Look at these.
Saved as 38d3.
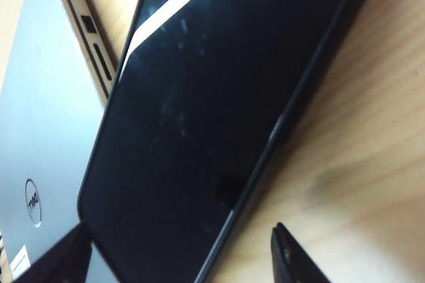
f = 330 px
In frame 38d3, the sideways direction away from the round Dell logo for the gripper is right.
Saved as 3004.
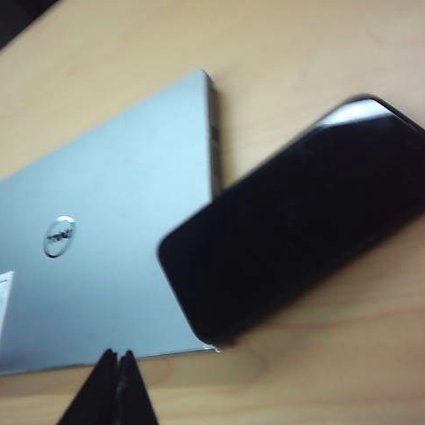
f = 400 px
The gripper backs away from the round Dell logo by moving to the right.
